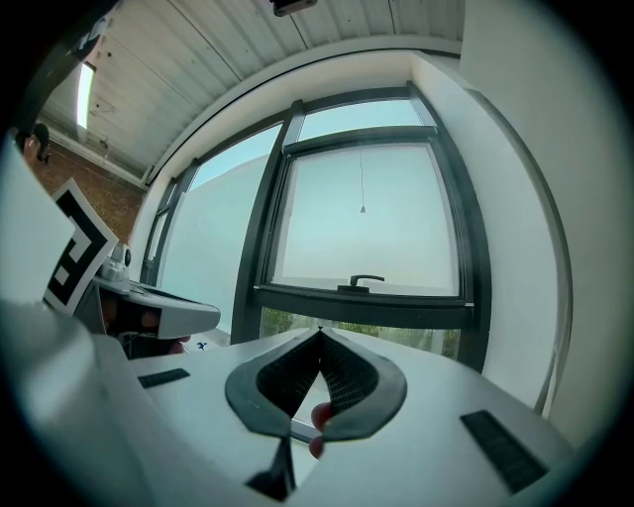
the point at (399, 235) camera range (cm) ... 55.6
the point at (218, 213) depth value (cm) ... 101.1
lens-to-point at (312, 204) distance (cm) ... 73.3
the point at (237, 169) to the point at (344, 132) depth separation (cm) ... 40.9
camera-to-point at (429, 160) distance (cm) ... 57.8
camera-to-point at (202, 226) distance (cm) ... 107.6
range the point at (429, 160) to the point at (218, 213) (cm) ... 141.5
